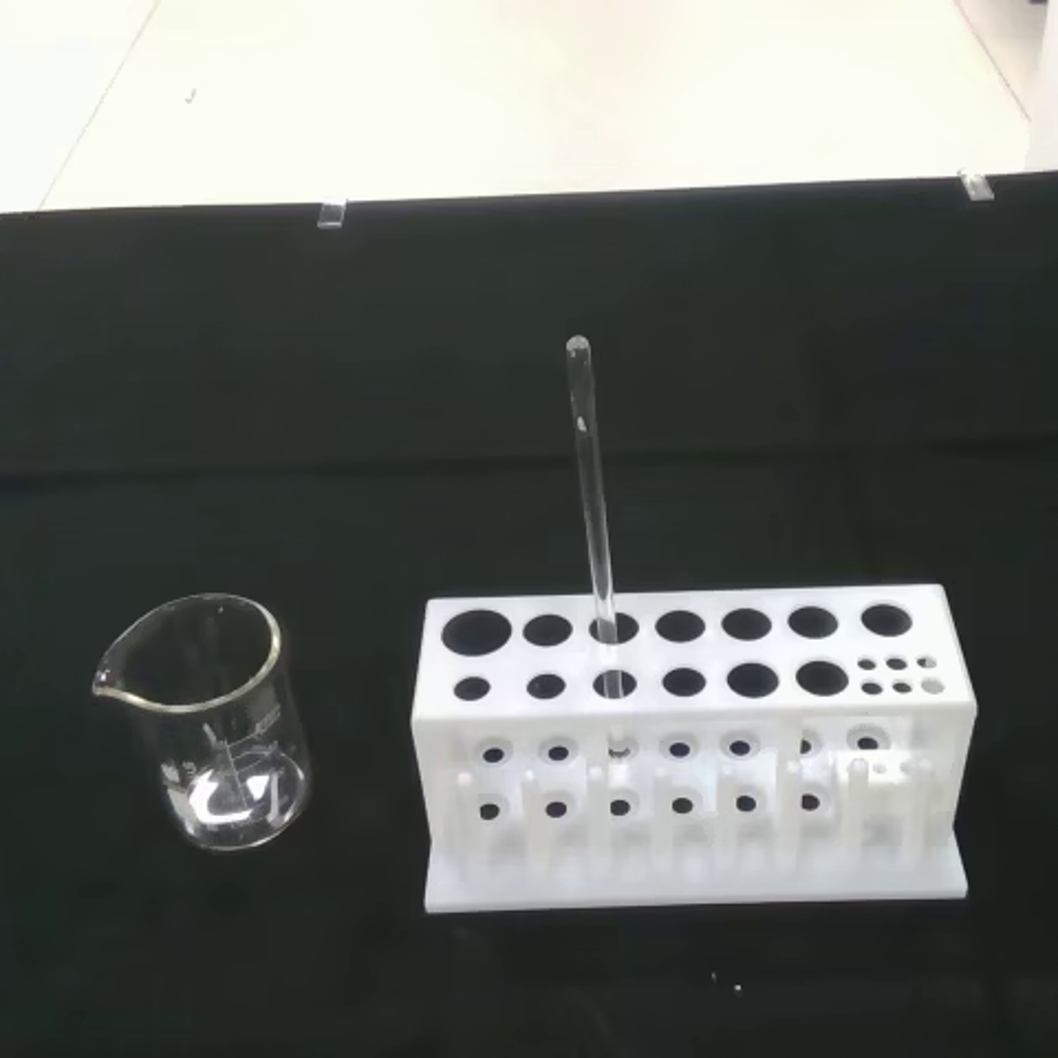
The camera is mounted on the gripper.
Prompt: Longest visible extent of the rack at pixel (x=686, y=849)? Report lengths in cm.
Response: About 22.5 centimeters, I think.

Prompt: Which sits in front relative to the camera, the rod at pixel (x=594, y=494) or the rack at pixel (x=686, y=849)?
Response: The rod, by the look of it.

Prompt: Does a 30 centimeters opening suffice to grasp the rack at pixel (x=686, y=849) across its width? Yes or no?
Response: yes

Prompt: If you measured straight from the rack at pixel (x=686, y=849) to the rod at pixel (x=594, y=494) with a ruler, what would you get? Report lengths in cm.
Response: It's about 17.6 centimeters.

